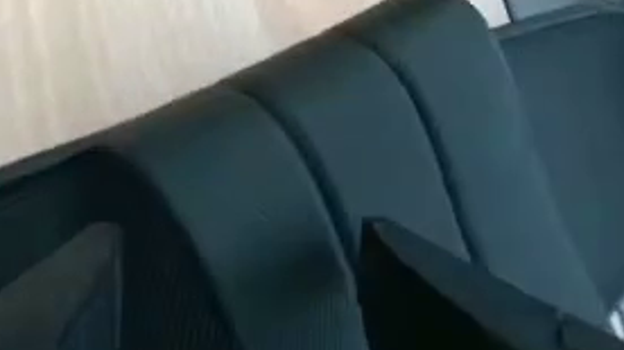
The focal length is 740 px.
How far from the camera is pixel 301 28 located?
20.4 cm

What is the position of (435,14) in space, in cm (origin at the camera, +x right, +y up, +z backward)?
(2.4, 3.2, -15.1)

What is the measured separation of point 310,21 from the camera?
0.207 meters

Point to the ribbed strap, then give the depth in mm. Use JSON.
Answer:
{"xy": [231, 235], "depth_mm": 109}

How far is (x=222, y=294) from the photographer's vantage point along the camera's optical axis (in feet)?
0.349

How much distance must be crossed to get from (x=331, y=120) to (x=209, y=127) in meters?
0.023

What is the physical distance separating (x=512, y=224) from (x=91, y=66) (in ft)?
0.304

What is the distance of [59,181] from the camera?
0.369ft

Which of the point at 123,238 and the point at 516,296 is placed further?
the point at 123,238

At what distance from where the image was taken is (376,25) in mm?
145

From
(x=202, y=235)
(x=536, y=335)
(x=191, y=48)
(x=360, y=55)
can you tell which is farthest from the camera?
(x=191, y=48)

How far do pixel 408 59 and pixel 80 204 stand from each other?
0.067 metres

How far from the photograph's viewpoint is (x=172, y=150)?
0.352 ft

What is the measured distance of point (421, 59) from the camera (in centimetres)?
14.4

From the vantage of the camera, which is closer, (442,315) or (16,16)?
(442,315)

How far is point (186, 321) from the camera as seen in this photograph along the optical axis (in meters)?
0.108

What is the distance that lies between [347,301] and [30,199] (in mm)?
53

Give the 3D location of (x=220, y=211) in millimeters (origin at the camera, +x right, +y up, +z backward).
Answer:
(-14, -5, -108)
